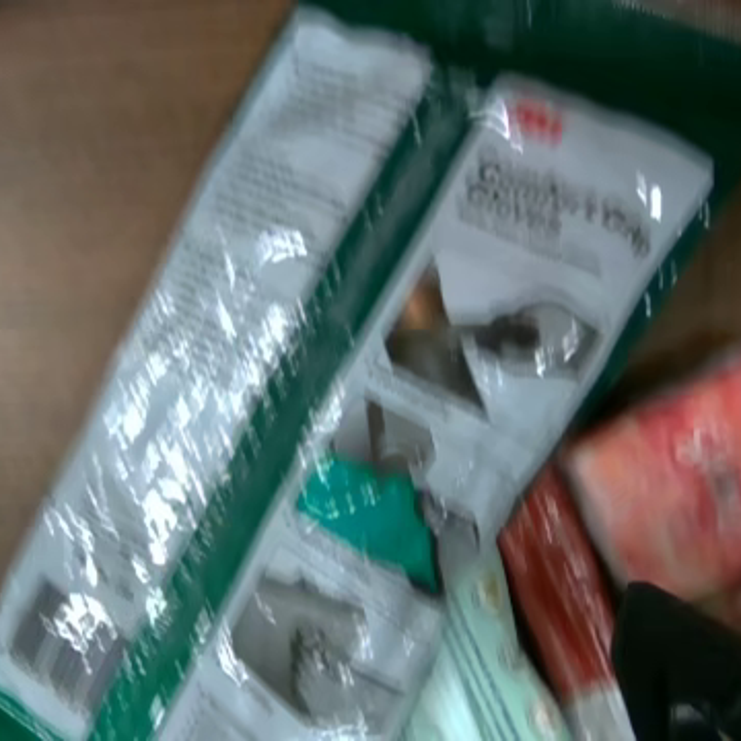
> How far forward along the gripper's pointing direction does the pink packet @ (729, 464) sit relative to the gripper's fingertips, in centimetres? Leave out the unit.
8.5
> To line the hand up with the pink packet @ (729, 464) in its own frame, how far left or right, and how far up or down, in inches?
4.7 right and 1.1 down
